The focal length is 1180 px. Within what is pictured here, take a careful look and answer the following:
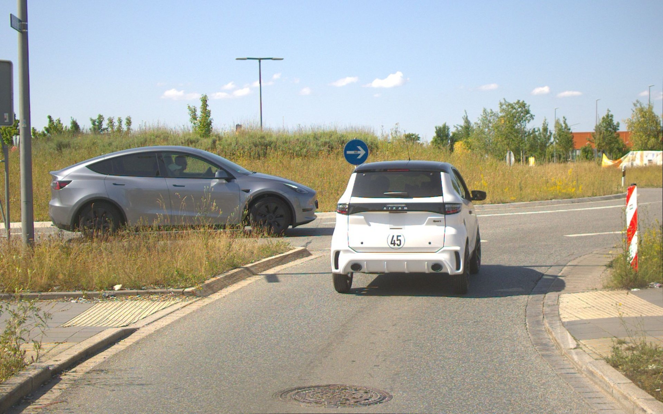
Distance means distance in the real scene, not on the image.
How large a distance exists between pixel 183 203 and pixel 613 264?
782 centimetres

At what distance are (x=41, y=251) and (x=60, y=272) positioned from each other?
472 mm

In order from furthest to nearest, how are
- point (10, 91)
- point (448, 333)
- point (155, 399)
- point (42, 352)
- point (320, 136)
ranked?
point (320, 136) → point (10, 91) → point (448, 333) → point (42, 352) → point (155, 399)

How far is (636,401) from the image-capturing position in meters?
7.27

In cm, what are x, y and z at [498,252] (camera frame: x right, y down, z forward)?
(249, 72, 1735)

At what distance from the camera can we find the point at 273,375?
8488mm

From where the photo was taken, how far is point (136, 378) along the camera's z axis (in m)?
8.45

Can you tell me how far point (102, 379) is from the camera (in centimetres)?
832

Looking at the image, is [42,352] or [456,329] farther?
[456,329]

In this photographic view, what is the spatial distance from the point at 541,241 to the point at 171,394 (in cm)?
1184

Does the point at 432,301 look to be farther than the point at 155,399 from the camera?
Yes

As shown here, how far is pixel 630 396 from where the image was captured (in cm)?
736

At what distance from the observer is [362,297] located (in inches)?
509

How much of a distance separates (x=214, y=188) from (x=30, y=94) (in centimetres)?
622

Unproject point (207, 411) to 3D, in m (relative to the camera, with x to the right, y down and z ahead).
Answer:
(-0.75, 1.29, 7.35)

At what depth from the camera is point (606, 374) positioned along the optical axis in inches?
317

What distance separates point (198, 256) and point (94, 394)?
250 inches

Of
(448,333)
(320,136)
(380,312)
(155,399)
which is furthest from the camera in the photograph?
(320,136)

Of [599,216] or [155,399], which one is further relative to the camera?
[599,216]

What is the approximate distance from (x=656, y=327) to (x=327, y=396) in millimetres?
3965

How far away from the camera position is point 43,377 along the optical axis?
7.97 m

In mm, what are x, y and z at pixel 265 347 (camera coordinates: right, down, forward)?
(-533, 1213, 9939)

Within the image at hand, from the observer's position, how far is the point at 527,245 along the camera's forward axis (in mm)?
18161
